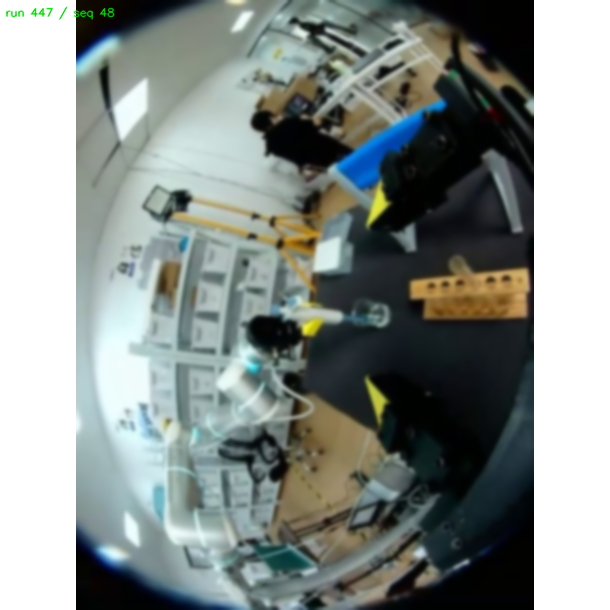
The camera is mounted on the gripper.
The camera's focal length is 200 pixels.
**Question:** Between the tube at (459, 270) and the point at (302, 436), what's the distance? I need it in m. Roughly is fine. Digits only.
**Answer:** 2.2

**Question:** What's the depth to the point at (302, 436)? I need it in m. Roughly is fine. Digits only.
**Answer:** 1.8

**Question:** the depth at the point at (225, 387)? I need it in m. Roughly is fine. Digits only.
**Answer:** 0.5

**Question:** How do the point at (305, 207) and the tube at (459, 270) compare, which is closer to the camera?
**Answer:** tube at (459, 270)

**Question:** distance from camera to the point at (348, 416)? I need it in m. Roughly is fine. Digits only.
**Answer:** 0.5

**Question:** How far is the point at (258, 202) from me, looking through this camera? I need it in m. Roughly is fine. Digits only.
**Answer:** 2.3

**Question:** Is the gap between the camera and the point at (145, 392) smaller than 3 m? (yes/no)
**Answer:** Yes

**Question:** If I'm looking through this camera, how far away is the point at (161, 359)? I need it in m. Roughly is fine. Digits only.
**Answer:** 1.4

